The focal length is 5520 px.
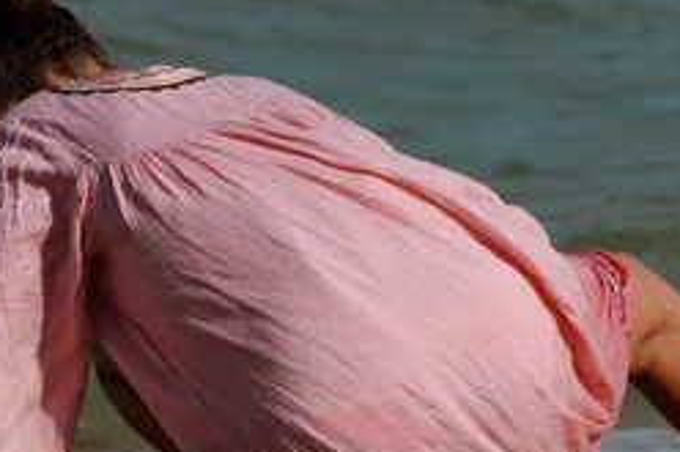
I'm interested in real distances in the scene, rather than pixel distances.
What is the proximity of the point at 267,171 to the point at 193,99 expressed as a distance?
0.19m

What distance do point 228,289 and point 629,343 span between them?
58cm

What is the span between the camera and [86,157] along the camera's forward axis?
6282mm

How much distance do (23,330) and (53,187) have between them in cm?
17

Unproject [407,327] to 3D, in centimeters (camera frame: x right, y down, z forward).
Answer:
(8, 11, 619)

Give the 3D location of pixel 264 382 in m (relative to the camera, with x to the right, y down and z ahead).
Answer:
(-0.08, 0.18, 6.22)

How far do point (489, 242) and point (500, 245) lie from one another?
20 mm

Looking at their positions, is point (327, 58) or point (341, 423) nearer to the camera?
point (341, 423)

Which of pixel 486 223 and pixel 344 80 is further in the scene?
pixel 344 80

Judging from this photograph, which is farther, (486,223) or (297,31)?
(297,31)

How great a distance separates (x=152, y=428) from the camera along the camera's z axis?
6.77m

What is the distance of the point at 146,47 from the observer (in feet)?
66.9

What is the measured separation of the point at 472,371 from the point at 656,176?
34.0 ft

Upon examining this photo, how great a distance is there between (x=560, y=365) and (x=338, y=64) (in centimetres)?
1378

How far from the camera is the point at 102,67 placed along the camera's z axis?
6691 millimetres

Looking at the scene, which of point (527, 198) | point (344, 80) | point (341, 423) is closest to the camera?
point (341, 423)

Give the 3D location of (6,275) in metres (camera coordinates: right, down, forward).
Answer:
(-0.38, 0.06, 6.31)

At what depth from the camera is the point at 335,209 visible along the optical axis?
6282 millimetres

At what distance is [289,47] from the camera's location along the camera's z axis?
808 inches

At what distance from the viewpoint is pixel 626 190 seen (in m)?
16.2

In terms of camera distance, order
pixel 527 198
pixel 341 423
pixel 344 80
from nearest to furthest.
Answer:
pixel 341 423 < pixel 527 198 < pixel 344 80

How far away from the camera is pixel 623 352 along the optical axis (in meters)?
6.51

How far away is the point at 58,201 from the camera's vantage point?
6321 millimetres
